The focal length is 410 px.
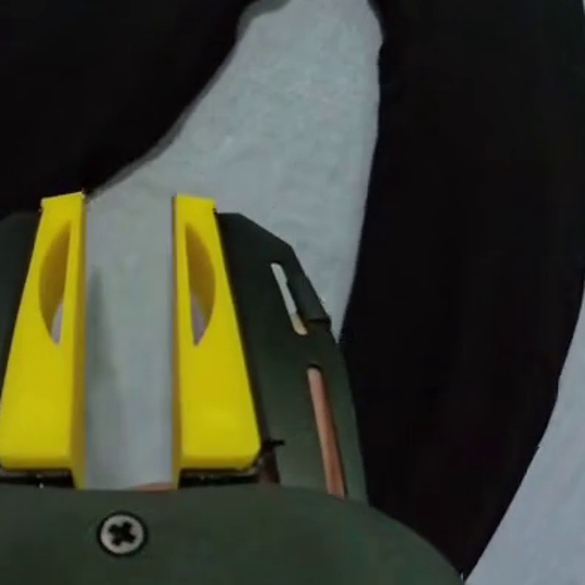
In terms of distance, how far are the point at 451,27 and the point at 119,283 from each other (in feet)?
0.859

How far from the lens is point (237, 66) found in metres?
0.213

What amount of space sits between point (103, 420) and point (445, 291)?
204mm

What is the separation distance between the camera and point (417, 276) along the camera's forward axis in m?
0.241

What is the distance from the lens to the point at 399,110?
0.776 ft

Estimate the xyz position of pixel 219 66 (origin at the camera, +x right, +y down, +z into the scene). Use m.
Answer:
(-0.034, -0.127, 0.210)

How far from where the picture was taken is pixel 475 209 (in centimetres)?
24.4

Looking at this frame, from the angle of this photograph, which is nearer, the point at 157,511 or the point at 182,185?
the point at 157,511

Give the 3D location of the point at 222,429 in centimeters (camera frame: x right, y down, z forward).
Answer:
(-1.1, 2.3, 7.0)

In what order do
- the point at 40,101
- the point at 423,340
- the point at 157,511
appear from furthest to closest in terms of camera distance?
the point at 423,340 > the point at 40,101 > the point at 157,511

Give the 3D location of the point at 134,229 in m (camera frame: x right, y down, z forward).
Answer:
(-0.082, -0.033, 0.206)

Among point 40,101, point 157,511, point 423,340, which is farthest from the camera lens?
point 423,340

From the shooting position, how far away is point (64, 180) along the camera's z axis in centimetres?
18.9

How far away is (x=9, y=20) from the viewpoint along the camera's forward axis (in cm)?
16.5

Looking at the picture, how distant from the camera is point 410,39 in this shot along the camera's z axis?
23.4 centimetres

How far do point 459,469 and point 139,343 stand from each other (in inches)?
8.40

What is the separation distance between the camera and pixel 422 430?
24.9cm

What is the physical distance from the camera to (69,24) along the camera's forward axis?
17.6 centimetres

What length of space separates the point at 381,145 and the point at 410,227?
49mm

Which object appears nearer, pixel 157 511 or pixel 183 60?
pixel 157 511

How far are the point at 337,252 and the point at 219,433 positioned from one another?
0.177 meters

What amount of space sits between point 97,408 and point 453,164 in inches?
9.64
